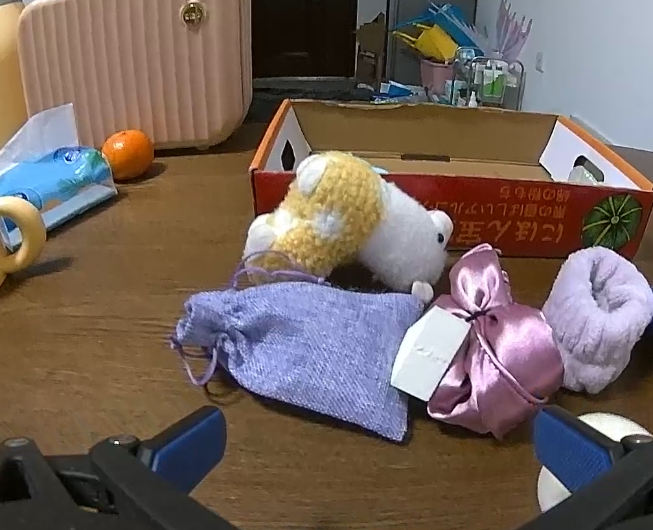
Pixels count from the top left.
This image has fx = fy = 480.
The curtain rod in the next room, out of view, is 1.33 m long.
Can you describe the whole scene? A wooden table holds a mix of small items, including fabric pouches, a stuffed toy, a fluffy lilac item and an orange fruit, with an open cardboard box behind them. A pink ribbed case stands at the back left, and dark gripper fingers with blue pads show at the bottom corners.
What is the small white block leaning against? The small white block is leaning against the pink satin bag.
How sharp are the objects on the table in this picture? Fairly clear, slightly soft
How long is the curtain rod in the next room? 1.33 m
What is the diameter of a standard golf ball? About 43 mm
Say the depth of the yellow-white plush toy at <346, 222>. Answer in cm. 28.5 cm
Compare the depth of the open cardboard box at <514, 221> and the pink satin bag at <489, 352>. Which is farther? the open cardboard box
